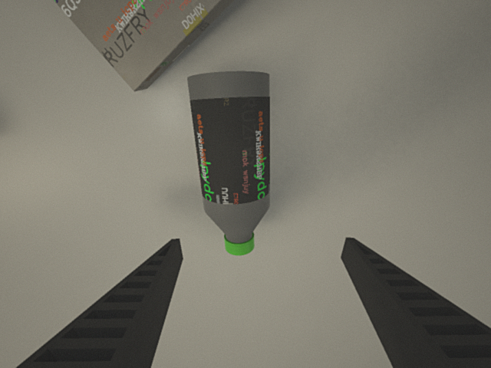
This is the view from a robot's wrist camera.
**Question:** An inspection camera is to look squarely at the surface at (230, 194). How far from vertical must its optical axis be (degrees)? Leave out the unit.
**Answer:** 12

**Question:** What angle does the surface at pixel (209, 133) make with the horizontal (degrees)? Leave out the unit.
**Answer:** 35

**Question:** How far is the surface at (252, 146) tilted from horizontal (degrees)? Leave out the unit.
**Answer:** 24

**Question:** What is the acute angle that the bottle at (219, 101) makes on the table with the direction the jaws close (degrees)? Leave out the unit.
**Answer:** 88

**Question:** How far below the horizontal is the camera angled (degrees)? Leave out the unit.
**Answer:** 68

